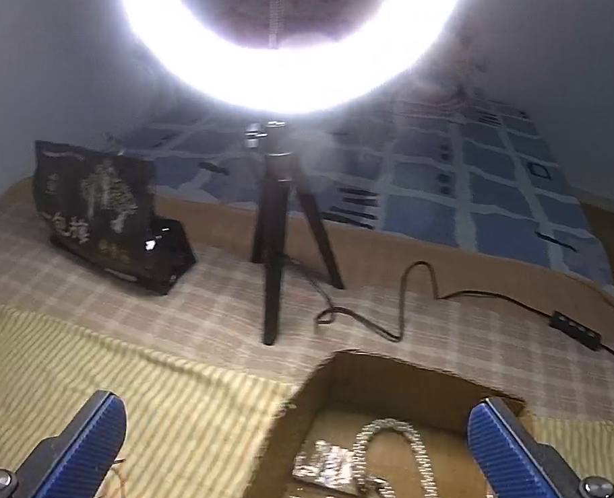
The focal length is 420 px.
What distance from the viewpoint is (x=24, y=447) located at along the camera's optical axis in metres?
0.267

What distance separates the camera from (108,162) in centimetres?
39.8

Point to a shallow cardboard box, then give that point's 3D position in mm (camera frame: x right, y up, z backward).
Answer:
(290, 452), at (-11, -146, -271)

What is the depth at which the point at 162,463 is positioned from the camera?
27.8 centimetres

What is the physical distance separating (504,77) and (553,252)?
1.056 meters

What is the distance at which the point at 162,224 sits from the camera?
16.05 inches

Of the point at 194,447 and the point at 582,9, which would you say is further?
the point at 582,9

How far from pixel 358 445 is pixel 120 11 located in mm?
935

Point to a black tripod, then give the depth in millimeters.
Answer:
(276, 237), 375 millimeters

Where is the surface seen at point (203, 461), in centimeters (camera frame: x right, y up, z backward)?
(-7.9, -16.4, -28.4)

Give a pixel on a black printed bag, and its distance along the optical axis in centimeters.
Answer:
(108, 223), 42.0 centimeters

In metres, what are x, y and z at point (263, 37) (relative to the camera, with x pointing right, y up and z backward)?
(-0.032, 0.163, -0.287)

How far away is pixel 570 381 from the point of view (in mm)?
351

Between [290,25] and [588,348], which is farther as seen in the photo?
[588,348]

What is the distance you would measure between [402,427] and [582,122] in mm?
1557

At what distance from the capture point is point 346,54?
27.6 centimetres

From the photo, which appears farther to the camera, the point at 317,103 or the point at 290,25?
the point at 317,103

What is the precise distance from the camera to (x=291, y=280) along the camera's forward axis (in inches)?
18.46

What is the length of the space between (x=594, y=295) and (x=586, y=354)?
5.07 inches

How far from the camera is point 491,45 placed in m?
1.274
